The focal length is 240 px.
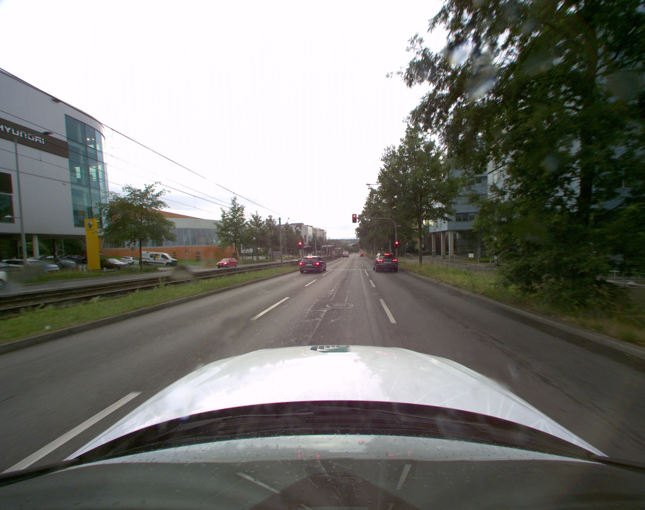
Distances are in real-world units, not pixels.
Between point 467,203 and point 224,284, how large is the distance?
34.1ft

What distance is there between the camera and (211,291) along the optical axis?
30.8 feet

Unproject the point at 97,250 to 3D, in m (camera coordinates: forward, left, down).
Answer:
(30.43, 28.98, -0.41)

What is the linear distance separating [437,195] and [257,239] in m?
51.5

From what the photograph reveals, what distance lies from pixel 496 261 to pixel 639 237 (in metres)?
3.20

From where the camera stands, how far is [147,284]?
1444 centimetres

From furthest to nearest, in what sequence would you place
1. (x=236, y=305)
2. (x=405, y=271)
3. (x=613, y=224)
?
(x=405, y=271)
(x=236, y=305)
(x=613, y=224)

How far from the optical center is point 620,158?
4.70m

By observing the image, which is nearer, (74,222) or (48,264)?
(48,264)

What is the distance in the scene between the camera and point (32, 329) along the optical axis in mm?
4638

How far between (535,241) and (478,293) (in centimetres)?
231

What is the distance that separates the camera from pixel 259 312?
6.47 meters

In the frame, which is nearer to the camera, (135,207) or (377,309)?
(377,309)

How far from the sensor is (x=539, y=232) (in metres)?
5.43

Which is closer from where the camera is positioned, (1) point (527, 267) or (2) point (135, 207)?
(1) point (527, 267)

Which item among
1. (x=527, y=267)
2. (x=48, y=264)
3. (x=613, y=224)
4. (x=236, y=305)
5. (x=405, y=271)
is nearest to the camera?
(x=613, y=224)

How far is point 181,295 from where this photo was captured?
8399 millimetres

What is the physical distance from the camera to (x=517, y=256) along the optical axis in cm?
632

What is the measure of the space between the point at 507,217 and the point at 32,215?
4355cm

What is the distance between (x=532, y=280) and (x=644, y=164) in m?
3.18

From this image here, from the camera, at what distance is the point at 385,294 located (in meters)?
9.14

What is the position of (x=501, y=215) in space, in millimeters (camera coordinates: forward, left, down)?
(6818, -4932, -1050)

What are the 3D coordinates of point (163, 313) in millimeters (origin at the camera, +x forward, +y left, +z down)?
(6423, 4356, 1576)
